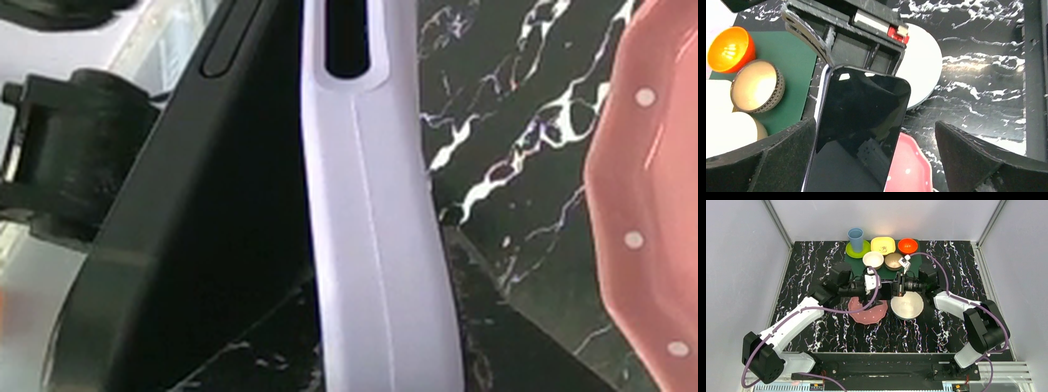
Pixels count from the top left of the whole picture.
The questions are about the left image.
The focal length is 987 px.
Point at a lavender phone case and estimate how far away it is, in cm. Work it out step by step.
Pixel: (362, 127)
Endpoints: (311, 215), (433, 206)
Size in pixels = √((433 - 311)² + (215 - 206)²) = 122 px
True size ≈ 1.2 cm
Depth = focal length · true size / size in pixels = 987 · 1.2 / 122 = 9.7 cm
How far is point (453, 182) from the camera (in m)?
0.445
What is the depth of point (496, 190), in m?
0.420
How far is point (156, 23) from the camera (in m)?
0.804
